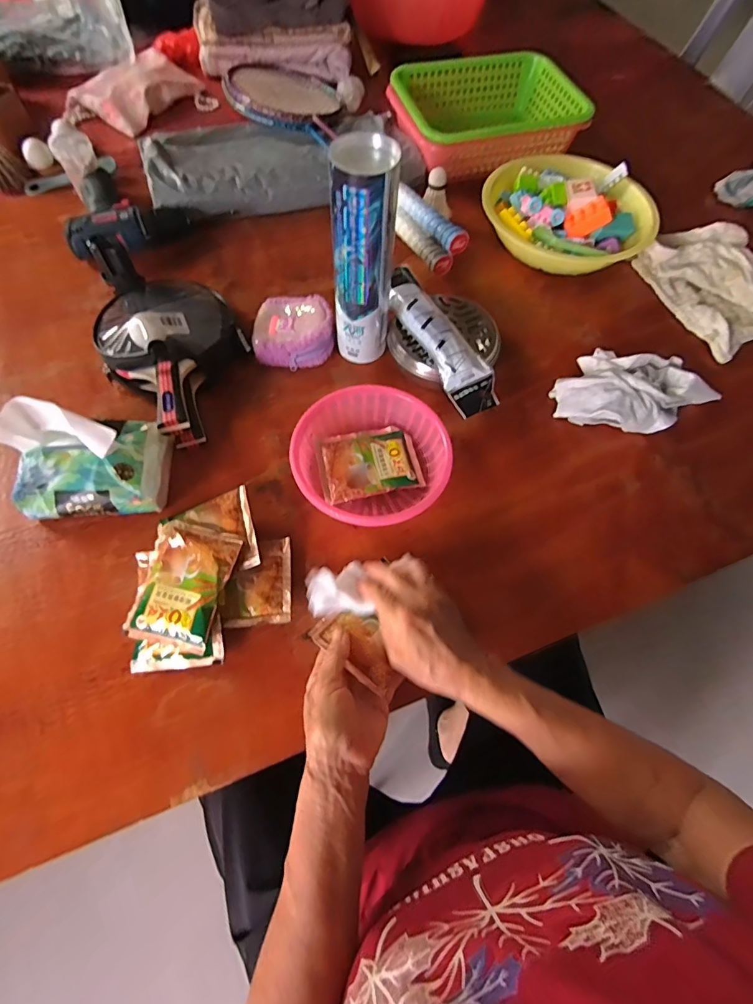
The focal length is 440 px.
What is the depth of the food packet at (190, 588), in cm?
42.2
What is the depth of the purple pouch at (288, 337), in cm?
58.4
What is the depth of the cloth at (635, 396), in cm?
55.0
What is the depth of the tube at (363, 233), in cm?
49.8
